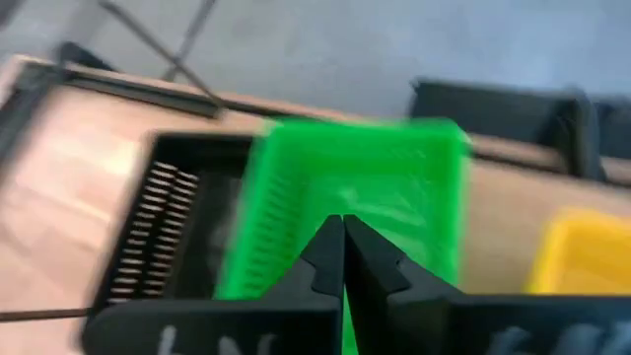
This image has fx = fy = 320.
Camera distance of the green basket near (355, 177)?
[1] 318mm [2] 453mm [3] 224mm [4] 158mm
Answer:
[3] 224mm
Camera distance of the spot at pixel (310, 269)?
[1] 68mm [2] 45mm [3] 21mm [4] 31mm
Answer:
[1] 68mm
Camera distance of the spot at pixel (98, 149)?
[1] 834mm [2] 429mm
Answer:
[2] 429mm
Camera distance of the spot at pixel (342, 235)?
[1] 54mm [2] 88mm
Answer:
[2] 88mm
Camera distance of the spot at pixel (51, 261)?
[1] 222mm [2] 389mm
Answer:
[2] 389mm
